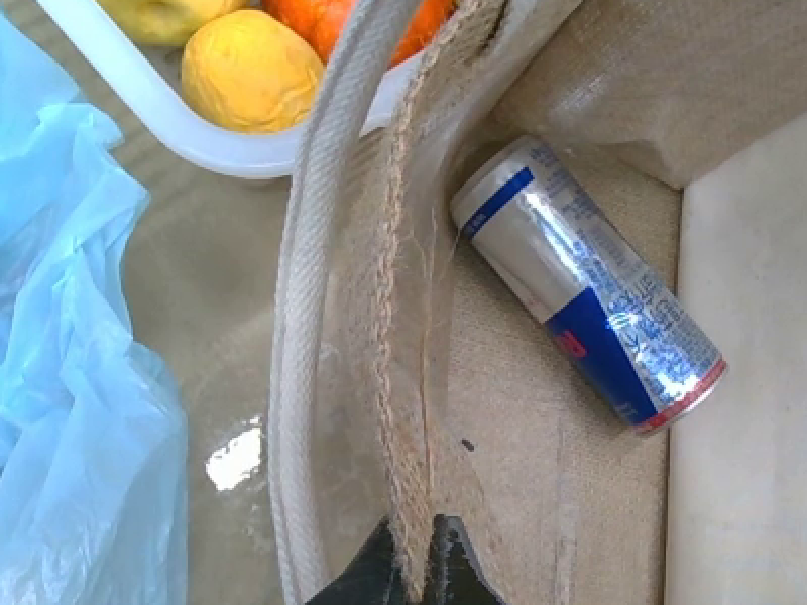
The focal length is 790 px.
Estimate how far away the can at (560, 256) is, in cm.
33.4
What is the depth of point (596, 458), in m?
0.368
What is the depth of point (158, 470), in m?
0.205
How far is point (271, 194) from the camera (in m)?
0.349
